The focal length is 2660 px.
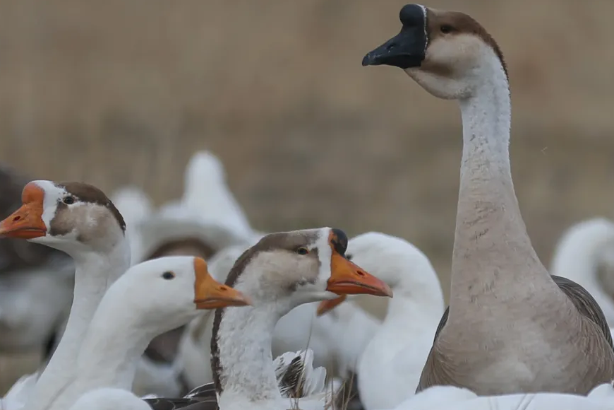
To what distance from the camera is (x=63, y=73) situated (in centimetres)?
3064

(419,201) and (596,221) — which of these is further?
(419,201)

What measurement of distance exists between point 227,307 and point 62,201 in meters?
0.98

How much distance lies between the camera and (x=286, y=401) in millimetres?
9587

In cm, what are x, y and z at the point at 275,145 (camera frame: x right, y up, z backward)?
(-36, 68, -3085)

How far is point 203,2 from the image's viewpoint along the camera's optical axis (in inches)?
1301

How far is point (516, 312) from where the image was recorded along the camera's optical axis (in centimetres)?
777

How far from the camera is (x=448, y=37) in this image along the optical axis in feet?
26.0

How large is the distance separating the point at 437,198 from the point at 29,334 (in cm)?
1322

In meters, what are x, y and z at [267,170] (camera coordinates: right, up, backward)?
(-0.44, 0.38, -29.71)

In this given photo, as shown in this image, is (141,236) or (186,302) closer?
(186,302)

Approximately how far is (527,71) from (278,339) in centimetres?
2052

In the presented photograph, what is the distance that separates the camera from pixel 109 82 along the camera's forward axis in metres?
30.9

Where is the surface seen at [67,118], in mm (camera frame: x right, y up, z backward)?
(-2634, 950, -29201)

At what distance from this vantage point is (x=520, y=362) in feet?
25.1

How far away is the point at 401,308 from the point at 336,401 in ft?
5.99

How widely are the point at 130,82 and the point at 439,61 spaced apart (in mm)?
22850

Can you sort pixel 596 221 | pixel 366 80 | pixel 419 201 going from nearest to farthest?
1. pixel 596 221
2. pixel 419 201
3. pixel 366 80

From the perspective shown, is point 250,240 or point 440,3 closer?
point 250,240

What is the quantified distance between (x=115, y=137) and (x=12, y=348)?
13.9 metres

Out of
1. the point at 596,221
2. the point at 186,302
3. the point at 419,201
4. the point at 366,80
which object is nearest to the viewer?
the point at 186,302

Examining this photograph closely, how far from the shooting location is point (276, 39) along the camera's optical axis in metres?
33.3

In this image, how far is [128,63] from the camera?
104ft
